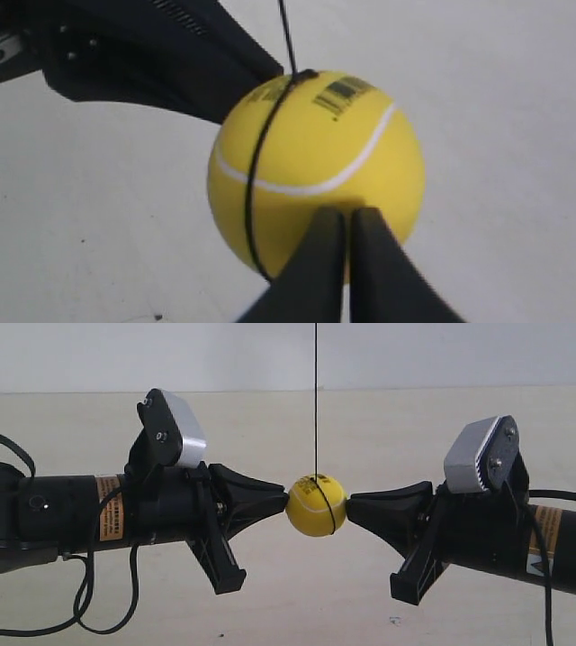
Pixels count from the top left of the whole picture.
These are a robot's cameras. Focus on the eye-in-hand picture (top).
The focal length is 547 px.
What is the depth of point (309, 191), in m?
0.110
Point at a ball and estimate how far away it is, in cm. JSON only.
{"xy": [316, 166], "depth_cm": 11.1}
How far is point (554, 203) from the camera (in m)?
0.321
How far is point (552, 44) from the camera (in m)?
0.473
